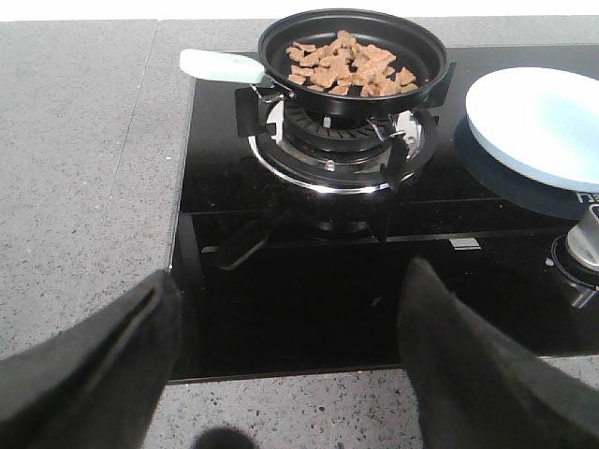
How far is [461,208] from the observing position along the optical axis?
391 mm

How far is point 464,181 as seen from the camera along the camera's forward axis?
416mm

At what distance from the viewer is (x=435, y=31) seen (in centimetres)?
63.9

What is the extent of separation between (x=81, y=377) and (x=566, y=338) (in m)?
0.324

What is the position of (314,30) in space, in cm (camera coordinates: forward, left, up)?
(46.0, -1.5, 17.3)

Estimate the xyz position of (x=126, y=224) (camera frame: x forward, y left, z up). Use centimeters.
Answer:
(37.4, 14.1, -1.7)

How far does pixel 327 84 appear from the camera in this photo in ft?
1.271

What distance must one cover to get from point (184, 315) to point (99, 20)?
1.629 ft

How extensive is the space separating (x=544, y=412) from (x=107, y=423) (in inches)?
2.76

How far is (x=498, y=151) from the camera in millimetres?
411

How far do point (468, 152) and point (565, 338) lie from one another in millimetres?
194

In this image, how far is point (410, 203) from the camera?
1.291 ft

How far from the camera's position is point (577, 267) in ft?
1.128

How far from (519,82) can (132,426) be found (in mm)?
519

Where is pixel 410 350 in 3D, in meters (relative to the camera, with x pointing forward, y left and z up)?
(0.109, -0.026, -0.035)

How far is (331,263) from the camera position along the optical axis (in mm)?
346

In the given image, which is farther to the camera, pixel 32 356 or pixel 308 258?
pixel 308 258

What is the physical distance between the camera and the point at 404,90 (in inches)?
15.59

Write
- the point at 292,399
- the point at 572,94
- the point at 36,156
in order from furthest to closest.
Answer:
the point at 572,94
the point at 36,156
the point at 292,399

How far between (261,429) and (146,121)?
1.078 feet

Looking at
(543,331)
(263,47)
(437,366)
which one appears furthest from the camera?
(263,47)

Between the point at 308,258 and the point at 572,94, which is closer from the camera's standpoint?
the point at 308,258
